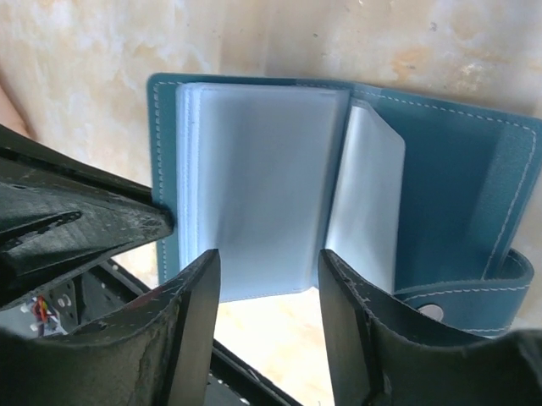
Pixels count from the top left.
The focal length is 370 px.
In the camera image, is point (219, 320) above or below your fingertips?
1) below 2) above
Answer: 1
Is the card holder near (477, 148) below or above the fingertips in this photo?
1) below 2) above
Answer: 2
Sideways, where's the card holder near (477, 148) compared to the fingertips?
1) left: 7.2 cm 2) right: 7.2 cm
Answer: 2
